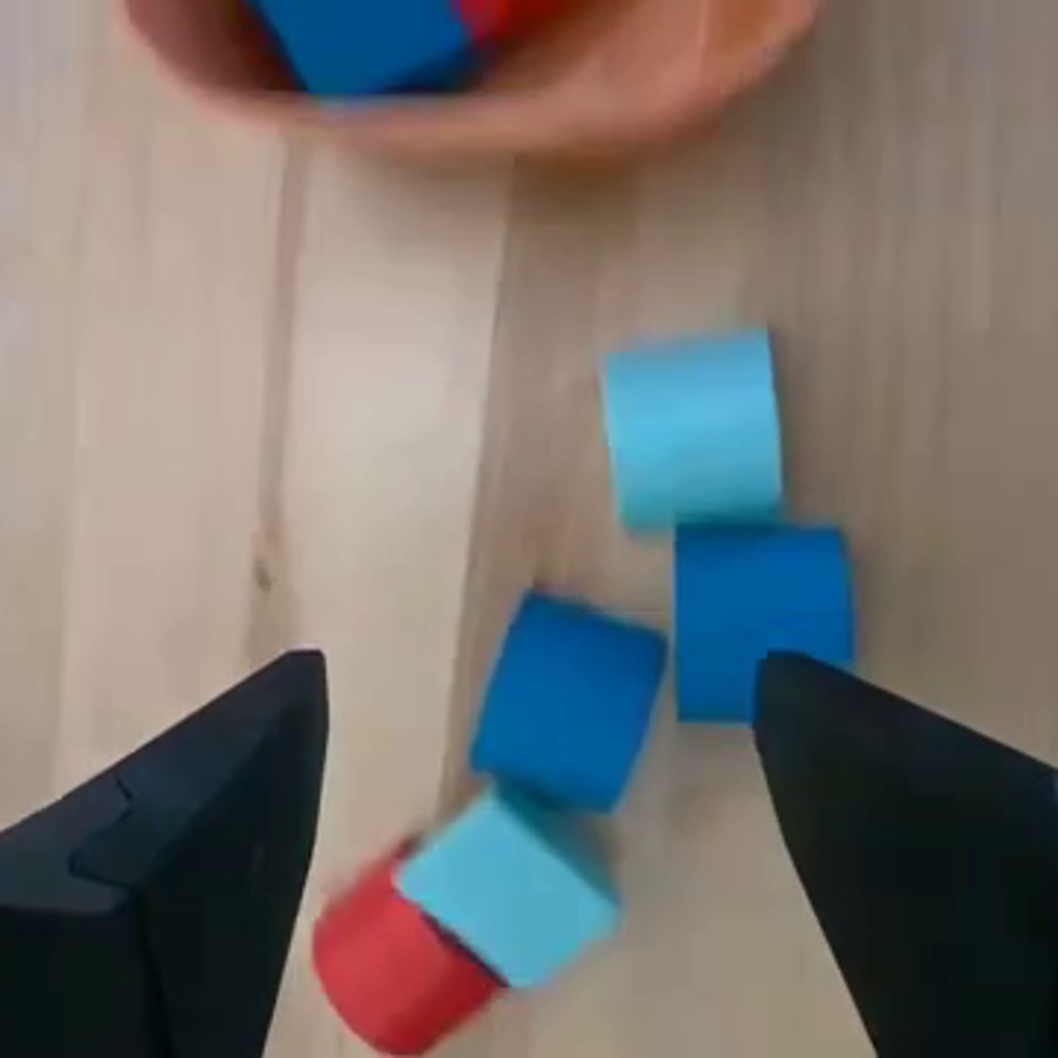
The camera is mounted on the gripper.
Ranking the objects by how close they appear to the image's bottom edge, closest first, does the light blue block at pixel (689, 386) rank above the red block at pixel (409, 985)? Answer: No.
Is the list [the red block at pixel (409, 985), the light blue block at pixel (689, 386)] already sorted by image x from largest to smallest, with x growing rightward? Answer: No.
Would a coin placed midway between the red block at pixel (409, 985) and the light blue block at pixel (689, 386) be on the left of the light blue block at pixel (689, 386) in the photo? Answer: Yes.
